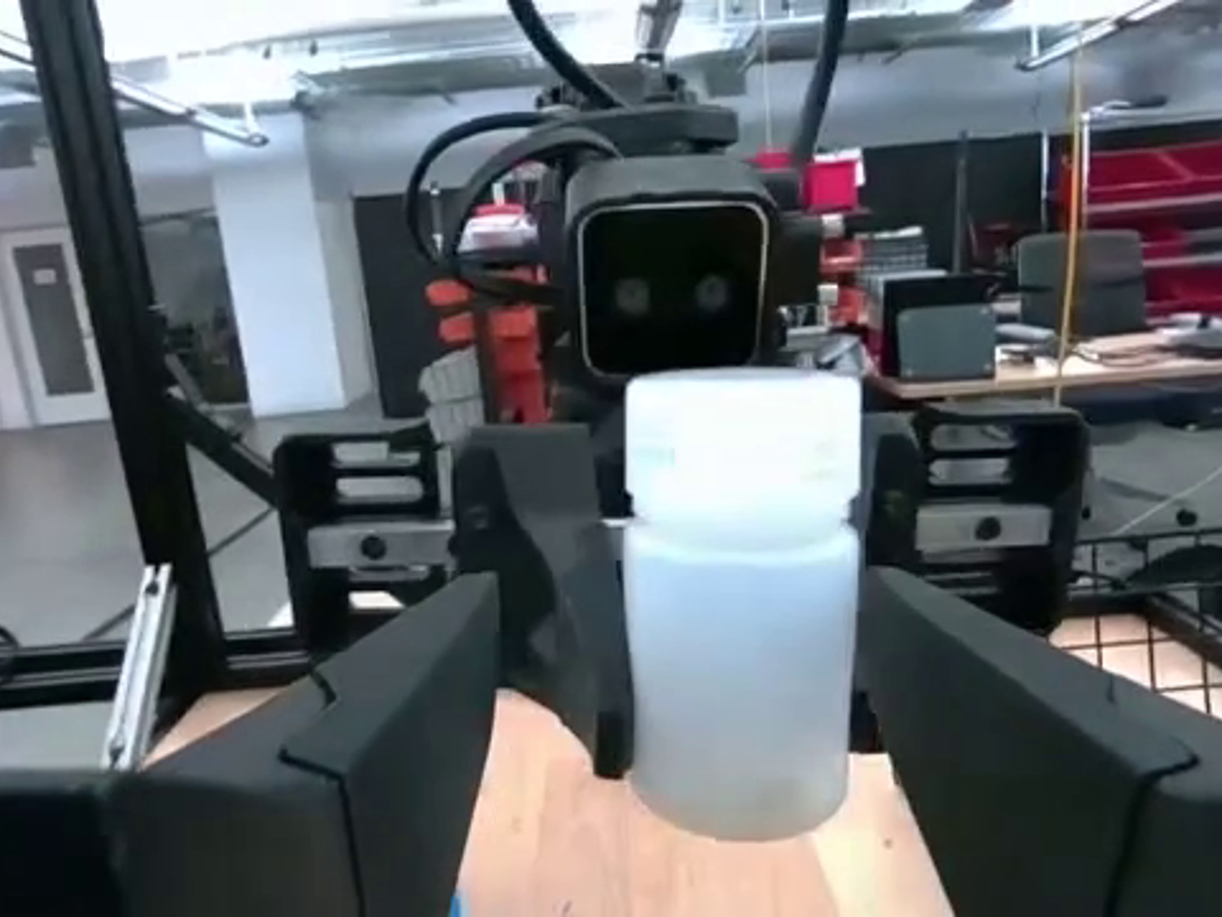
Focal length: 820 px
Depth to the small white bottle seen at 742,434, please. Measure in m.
Roughly 0.103 metres from the viewpoint.

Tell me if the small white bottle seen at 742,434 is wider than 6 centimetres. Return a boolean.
False

